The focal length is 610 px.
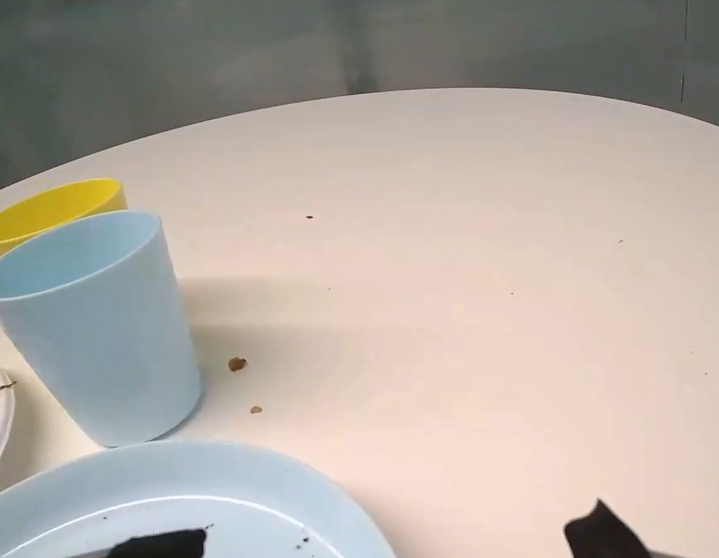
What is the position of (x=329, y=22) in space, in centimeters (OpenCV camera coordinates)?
(-4.2, -35.0, 85.6)

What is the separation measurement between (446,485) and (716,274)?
19.2 centimetres

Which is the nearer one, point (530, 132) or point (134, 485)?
point (134, 485)

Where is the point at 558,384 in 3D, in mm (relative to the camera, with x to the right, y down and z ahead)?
(82, 41, 245)

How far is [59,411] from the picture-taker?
11.58 inches

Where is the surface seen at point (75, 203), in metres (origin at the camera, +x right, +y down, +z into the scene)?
(-0.154, -0.044, 0.334)

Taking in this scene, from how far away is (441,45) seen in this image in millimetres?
829

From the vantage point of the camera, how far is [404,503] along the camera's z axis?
0.204 metres

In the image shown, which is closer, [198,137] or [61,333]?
[61,333]

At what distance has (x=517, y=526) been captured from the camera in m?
0.186

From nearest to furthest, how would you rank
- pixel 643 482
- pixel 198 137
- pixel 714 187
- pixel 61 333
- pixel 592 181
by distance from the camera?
pixel 643 482, pixel 61 333, pixel 714 187, pixel 592 181, pixel 198 137

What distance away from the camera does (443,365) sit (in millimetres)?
271

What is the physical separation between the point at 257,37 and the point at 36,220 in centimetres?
64.6

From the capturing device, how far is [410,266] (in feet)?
1.184

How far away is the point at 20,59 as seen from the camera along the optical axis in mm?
1005

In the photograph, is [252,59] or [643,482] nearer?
[643,482]

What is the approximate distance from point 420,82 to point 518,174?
0.441 metres

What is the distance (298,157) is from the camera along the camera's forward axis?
1.990ft

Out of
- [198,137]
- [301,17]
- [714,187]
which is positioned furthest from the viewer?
[301,17]

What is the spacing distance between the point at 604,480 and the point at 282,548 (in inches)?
4.44

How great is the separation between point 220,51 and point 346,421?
2.629 feet

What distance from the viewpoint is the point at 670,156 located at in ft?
1.482

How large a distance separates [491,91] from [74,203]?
51.8 centimetres
